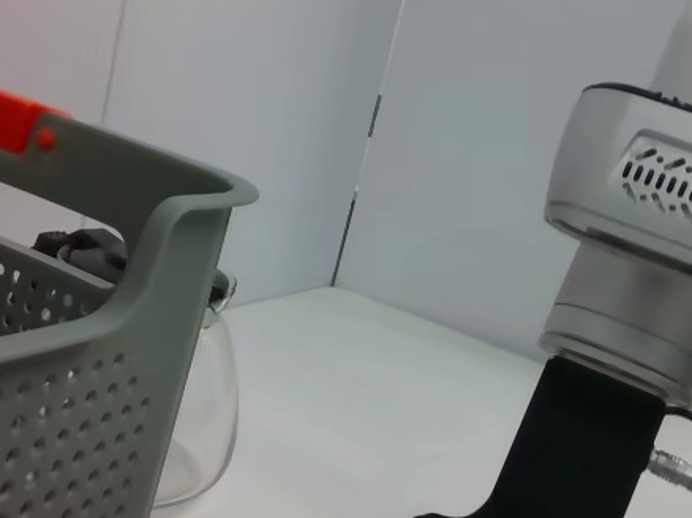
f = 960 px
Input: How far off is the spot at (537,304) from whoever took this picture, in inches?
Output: 37.1 inches from the camera.
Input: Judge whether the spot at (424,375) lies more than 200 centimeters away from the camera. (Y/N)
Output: N
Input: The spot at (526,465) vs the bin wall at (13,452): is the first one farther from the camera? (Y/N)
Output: Y
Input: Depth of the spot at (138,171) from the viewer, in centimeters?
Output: About 39.7 centimeters from the camera.
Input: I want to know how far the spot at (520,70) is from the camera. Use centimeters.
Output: That's 92.3 centimeters.
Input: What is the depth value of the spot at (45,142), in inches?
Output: I'd say 16.5 inches.
